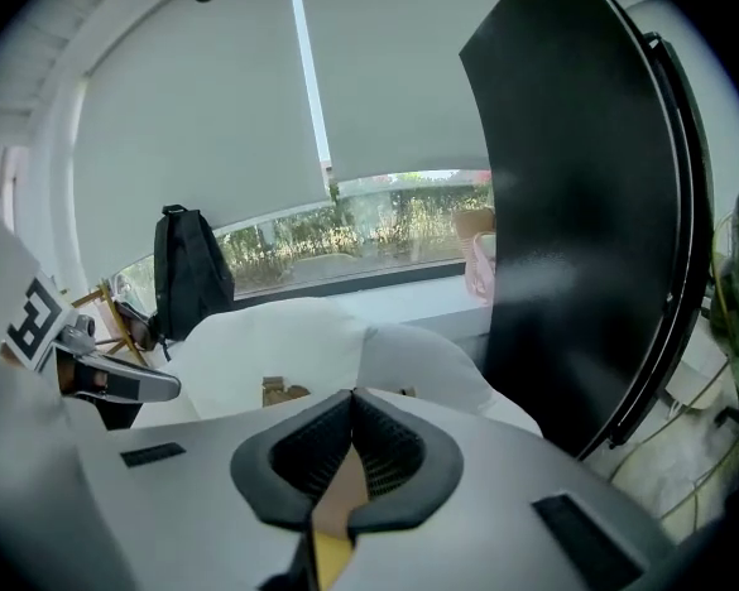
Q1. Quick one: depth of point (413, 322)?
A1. Point (413, 322) sits about 47.5 cm away.

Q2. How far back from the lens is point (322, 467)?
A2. Around 7.1 cm.

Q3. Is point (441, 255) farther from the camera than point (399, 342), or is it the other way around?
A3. Looks like point (441, 255).

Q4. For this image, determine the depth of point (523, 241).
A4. 31.8 cm.

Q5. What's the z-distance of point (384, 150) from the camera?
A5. It's 51.6 cm away.

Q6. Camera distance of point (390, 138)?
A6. I'd estimate 50.2 cm.

